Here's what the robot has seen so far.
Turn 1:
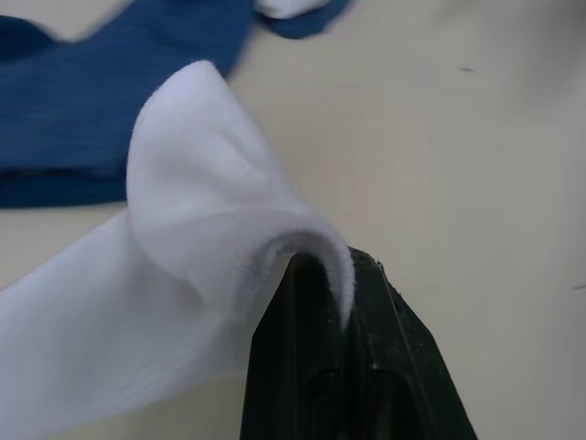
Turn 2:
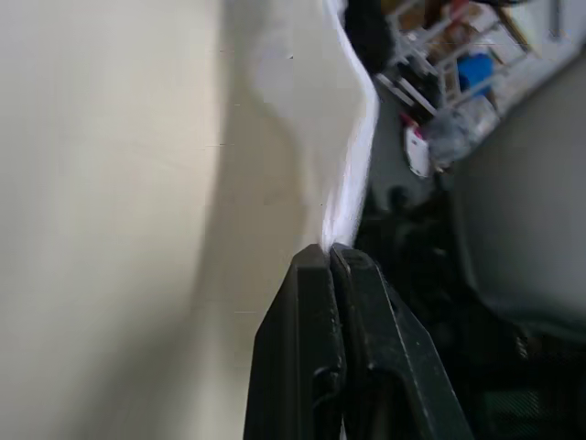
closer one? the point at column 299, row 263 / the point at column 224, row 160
It looks like the point at column 299, row 263 is nearer.
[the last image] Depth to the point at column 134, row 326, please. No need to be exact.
Its depth is about 12cm.
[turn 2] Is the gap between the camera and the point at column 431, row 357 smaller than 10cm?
Yes
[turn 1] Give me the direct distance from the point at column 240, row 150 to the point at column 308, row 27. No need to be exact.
approx 17cm
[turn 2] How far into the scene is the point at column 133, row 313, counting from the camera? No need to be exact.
It's roughly 12cm from the lens.
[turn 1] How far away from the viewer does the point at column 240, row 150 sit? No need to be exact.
I'd say 11cm.
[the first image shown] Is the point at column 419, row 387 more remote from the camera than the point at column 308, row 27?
No
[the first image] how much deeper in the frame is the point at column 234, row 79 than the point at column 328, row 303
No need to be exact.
Just about 15cm.
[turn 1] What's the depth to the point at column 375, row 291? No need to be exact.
The camera is 7cm from the point at column 375, row 291.
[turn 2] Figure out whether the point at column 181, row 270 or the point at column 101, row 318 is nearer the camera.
The point at column 101, row 318.
